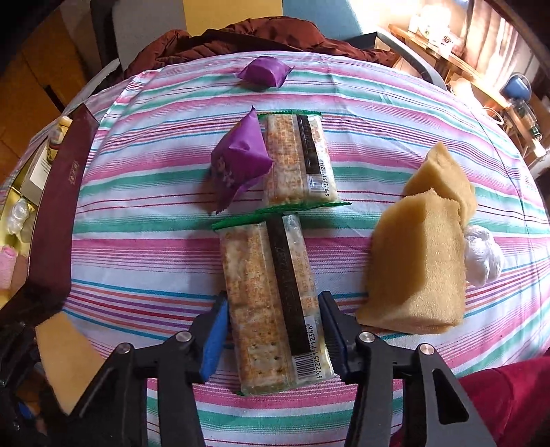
Question: is the spot at pixel x=202, y=263 nearer to camera compared to the spot at pixel x=146, y=134
True or false?
Answer: True

Question: is the spot at pixel x=417, y=357 nearer to camera compared to the spot at pixel x=107, y=188
True or false?
Answer: True

Question: is the spot at pixel x=377, y=150 nearer to camera compared to the spot at pixel x=228, y=102
True or false?
Answer: True

Question: The spot at pixel x=202, y=263 and the spot at pixel x=417, y=357: distance? Tell me briefly.
Answer: 130 mm or so.

